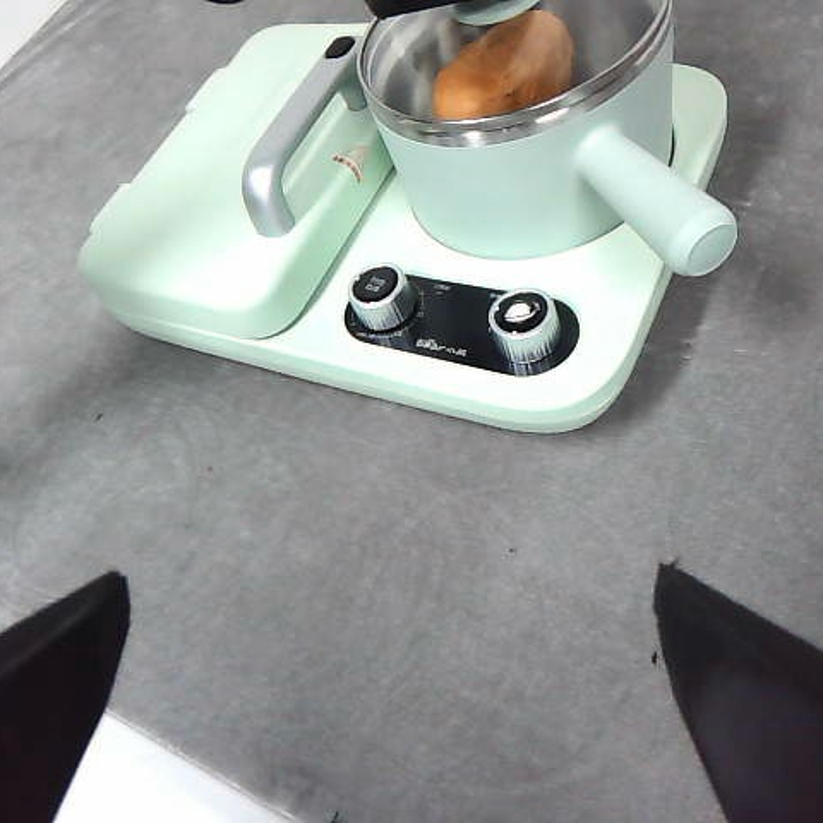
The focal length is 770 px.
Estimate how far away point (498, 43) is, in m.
0.390
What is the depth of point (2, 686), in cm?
8.9
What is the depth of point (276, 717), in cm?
38.3
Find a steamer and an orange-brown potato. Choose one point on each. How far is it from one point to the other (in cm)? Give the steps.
Steamer: pixel (515, 163), depth ≈ 36.7 cm
Orange-brown potato: pixel (501, 71), depth ≈ 38.5 cm
Gap across the image ≈ 5.2 cm
Depth gap = 38.5 − 36.7 = 1.8 cm
Total distance = √(gap across the image² + depth gap²) = √(5.2² + 1.8²) = 5.5 cm
